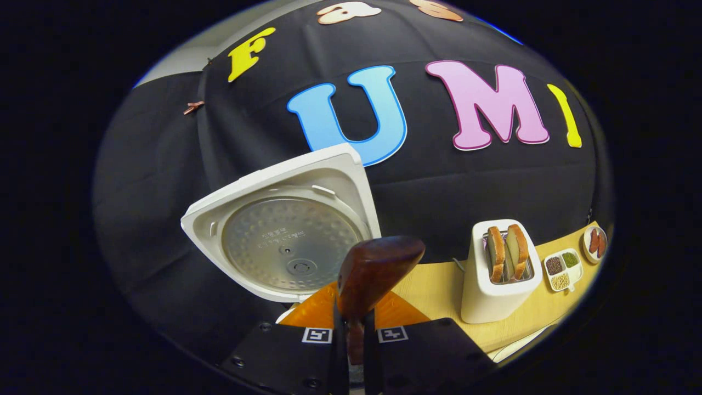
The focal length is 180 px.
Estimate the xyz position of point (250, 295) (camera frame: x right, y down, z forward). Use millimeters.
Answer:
(-466, 497, 607)

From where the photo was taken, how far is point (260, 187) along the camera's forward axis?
0.14m

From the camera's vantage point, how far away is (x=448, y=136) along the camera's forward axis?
37.1 centimetres

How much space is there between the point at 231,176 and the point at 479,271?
2.294ft

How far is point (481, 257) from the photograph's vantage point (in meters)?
0.24

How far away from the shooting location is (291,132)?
0.45 m

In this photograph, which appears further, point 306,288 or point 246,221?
point 306,288

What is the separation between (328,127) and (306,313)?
0.46 meters

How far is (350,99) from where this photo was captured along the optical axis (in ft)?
1.28

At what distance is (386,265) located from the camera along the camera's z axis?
2.61 inches

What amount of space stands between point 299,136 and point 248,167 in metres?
0.19

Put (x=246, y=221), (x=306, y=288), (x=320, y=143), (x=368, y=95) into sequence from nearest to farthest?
(x=246, y=221) < (x=306, y=288) < (x=368, y=95) < (x=320, y=143)

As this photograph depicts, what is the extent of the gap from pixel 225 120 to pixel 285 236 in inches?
23.41

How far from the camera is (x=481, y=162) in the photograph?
36.7 cm

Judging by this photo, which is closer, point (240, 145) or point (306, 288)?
point (306, 288)

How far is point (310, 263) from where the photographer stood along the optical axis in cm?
21.9

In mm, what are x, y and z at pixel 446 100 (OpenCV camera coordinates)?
(238, -286, 330)

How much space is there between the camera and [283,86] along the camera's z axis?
400 millimetres

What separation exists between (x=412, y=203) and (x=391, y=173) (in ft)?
0.38

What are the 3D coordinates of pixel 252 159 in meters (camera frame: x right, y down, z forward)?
(-0.306, -0.146, 0.472)

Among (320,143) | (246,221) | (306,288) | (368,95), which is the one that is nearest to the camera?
(246,221)

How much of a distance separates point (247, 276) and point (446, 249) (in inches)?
21.98

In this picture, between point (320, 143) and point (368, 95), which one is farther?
point (320, 143)
